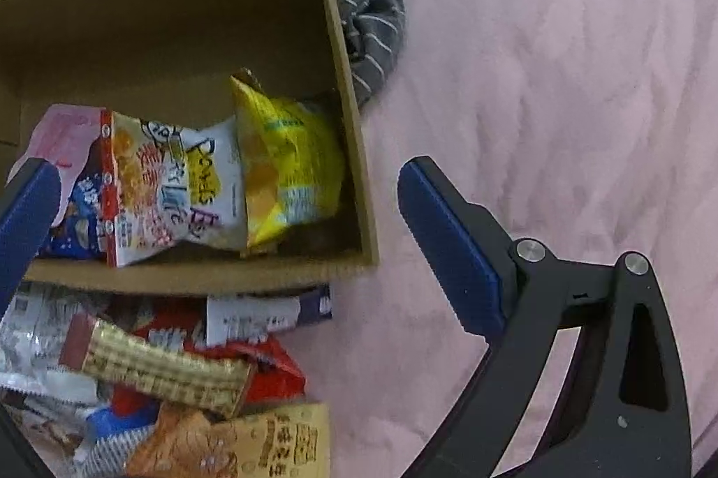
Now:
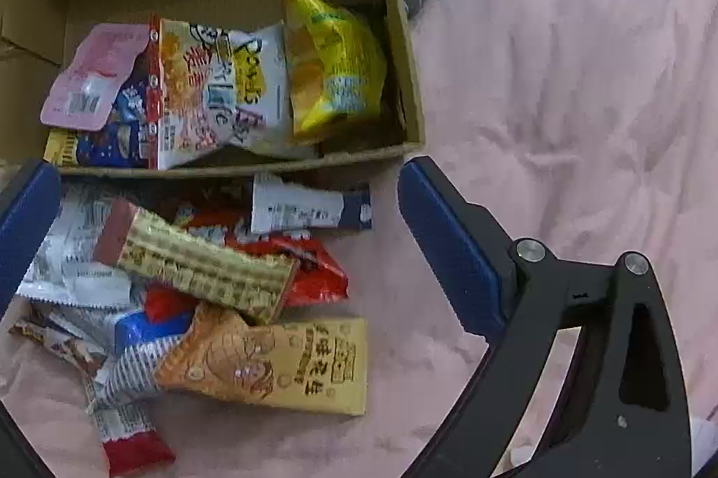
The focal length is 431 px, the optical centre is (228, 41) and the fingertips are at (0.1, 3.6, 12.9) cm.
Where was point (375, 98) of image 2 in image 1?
[331, 201]
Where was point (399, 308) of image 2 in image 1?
[358, 394]
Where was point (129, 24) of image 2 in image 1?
[84, 106]
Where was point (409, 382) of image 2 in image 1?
[370, 460]
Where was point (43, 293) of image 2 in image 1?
[16, 383]
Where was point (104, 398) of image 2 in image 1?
out of view
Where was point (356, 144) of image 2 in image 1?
[313, 243]
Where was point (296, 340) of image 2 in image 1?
[257, 432]
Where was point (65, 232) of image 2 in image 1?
[32, 326]
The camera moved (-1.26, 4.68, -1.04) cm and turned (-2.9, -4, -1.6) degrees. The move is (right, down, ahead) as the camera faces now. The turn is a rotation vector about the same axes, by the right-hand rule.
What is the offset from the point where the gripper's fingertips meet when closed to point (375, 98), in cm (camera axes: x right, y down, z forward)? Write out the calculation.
Same point in image 1: (331, 201)
Lens distortion: too large to triangulate
Depth ≈ 22.6 cm
Right of the camera ≈ 8.1 cm
Down from the camera ≈ 3.1 cm
Offset = (right, down, depth) - fingertips = (8.1, 3.1, 22.6) - (0.1, 3.6, 12.9) = (8.0, -0.5, 9.7) cm
Is that point where the fingertips would close? no
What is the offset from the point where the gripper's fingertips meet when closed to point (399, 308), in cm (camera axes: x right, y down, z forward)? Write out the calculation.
Same point in image 1: (358, 394)
Lens distortion: too large to triangulate
Depth ≈ 18.6 cm
Right of the camera ≈ 9.2 cm
Down from the camera ≈ 14.4 cm
Offset = (right, down, depth) - fingertips = (9.2, 14.4, 18.6) - (0.1, 3.6, 12.9) = (9.1, 10.8, 5.7) cm
Is that point where the fingertips would close? no
